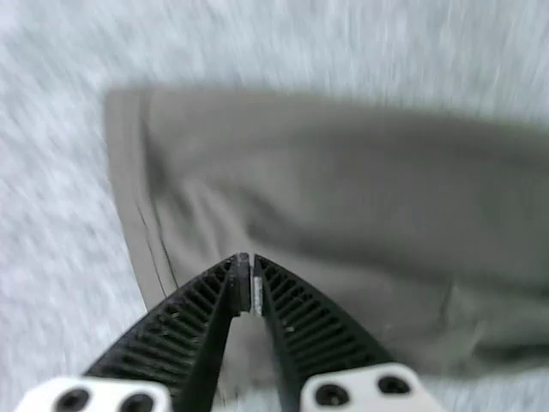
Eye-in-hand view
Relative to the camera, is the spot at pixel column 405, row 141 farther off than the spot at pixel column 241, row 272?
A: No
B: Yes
B
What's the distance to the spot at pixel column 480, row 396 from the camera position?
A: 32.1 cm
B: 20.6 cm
B
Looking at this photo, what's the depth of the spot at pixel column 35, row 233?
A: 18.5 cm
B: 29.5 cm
A
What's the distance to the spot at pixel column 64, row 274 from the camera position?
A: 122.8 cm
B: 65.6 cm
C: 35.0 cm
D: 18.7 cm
D
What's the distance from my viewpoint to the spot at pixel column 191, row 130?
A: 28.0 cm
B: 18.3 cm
B
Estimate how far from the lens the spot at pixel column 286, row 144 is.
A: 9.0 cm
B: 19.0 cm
B
